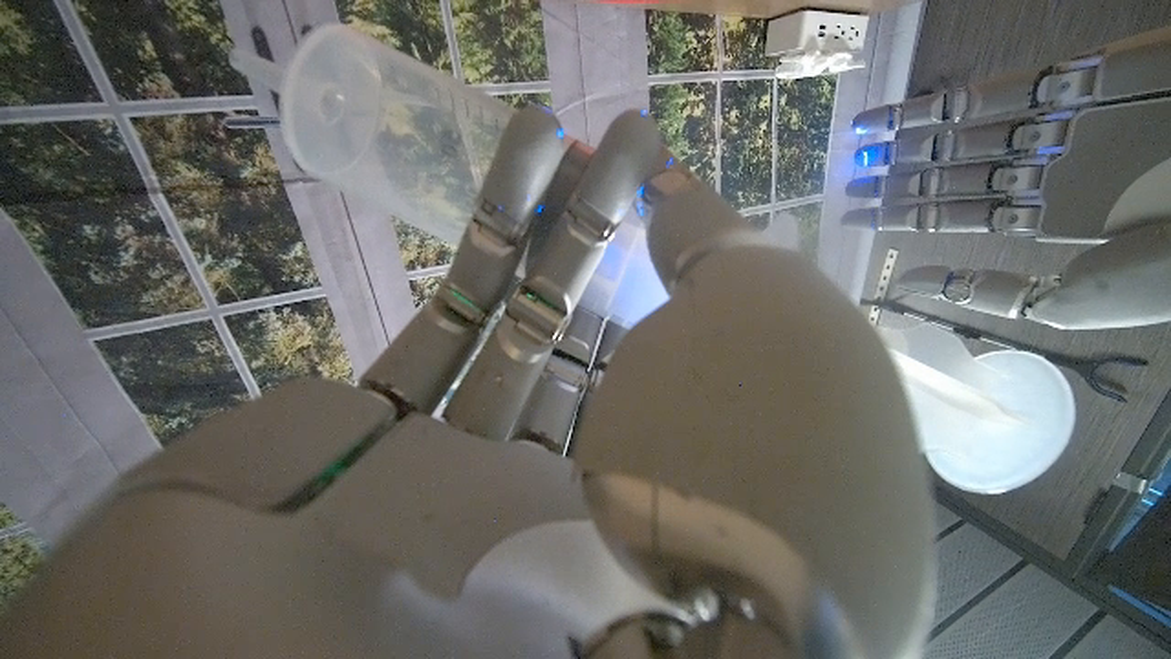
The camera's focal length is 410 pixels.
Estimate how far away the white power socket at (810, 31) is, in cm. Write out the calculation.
Physical size ~ 14.6 cm
Edge pixels: (766, 34), (865, 29)
Apparent size = sqrt((865 - 766)**2 + (34 - 29)**2) = 99 px
Depth = focal length * physical size / apparent size = 410 * 14.6 / 99 = 60.5 cm
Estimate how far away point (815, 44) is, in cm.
59.5
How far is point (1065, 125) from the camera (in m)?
0.206
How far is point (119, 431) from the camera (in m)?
0.490
